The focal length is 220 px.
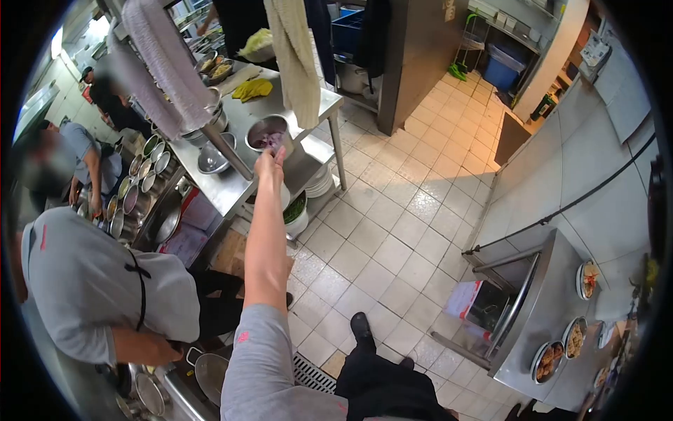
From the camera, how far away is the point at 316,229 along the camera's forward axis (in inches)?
55.87

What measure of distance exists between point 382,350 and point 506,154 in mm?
1831

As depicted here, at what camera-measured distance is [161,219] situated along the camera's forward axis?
0.896 metres

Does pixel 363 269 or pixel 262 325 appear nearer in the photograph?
pixel 262 325

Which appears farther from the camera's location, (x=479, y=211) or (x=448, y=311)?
(x=479, y=211)

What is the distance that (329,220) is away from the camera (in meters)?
1.421

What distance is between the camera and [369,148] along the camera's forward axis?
1.599 metres

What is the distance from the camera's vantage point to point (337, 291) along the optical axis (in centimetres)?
127.5

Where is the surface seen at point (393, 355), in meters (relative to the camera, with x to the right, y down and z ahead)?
(0.347, 0.883, 1.061)

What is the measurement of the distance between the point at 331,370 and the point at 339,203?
43.96 inches

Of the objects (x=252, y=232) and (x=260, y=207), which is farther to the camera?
(x=260, y=207)

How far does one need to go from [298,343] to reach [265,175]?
1.152 metres

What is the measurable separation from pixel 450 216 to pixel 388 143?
2.355 feet

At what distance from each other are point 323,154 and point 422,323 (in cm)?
171.7

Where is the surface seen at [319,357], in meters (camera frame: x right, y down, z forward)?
(-0.106, 0.918, 1.119)

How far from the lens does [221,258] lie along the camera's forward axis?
136.5 centimetres

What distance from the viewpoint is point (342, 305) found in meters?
1.227

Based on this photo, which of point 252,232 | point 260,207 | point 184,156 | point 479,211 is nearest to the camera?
point 252,232

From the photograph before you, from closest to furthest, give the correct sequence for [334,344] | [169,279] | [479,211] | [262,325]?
[262,325] < [169,279] < [334,344] < [479,211]

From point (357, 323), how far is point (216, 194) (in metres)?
1.042

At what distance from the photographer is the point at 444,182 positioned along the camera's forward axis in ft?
4.771

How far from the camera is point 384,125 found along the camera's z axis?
1.515 metres

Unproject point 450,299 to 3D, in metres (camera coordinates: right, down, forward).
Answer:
(0.743, 0.581, 1.182)
